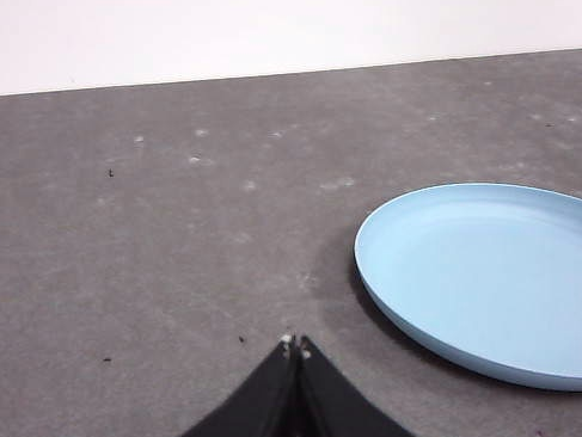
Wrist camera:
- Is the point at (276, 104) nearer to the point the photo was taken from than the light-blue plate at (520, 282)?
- no
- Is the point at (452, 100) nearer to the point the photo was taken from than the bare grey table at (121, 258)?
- no
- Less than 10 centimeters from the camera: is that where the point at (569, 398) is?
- no
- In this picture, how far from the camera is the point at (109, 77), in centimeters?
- Maybe 73.3 centimeters.
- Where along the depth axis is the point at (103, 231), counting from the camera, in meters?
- 0.414 meters from the camera.
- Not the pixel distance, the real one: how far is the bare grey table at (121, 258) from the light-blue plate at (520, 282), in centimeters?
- Around 27.0 centimeters.
